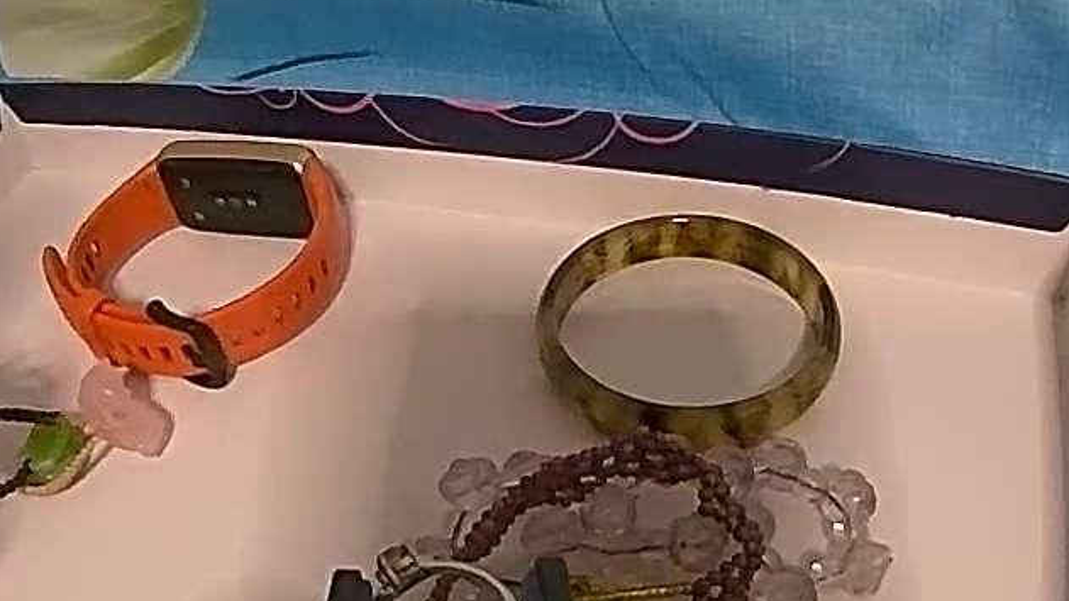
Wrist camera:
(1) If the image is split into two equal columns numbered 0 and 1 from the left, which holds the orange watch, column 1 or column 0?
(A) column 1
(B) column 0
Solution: (B)
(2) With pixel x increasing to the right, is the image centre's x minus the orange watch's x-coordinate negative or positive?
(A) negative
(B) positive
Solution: (B)
